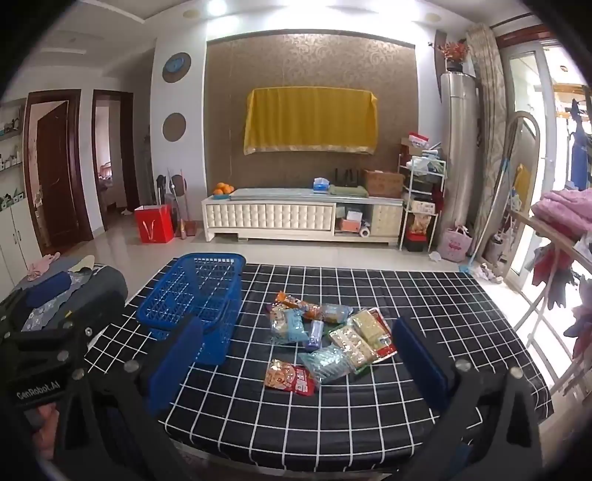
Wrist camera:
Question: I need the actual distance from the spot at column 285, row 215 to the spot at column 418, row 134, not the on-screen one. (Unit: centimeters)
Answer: Roughly 142.7 centimeters.

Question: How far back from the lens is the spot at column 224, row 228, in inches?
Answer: Roughly 75.4 inches.

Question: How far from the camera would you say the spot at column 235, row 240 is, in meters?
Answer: Roughly 1.982 meters.

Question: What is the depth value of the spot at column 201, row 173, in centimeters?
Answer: Roughly 202.8 centimeters.

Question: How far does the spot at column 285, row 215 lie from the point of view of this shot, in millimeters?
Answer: Roughly 1840 millimeters.

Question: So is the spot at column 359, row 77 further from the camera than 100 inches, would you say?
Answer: No.

